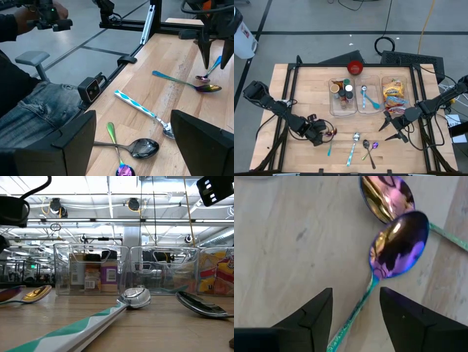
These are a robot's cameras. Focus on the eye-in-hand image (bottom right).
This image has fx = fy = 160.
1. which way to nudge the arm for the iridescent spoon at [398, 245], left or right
right
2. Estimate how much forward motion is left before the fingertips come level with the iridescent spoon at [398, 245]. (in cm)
1.0
